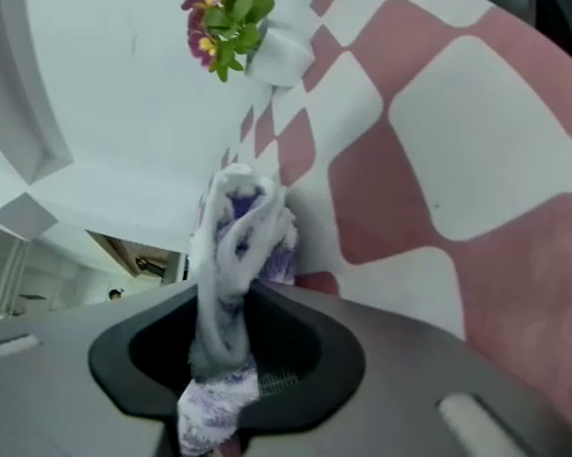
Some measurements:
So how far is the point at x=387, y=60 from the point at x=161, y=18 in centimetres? Approximately 39.1 cm
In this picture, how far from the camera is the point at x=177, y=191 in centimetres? Approximately 78.0 cm
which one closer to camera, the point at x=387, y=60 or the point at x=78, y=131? The point at x=387, y=60
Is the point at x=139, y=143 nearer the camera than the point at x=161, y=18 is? No
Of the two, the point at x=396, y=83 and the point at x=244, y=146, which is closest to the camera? The point at x=396, y=83
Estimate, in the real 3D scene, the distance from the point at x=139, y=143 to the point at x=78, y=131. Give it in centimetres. Approximately 23.3 cm
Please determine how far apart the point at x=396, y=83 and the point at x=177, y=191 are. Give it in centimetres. Approximately 85.7 cm
